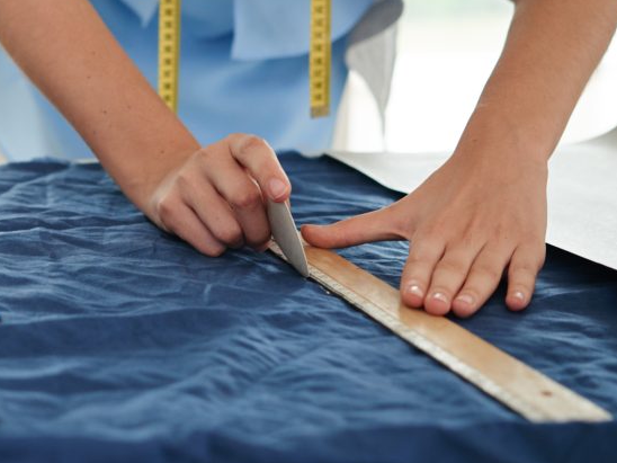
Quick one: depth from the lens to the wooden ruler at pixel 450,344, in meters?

About 1.3 m.

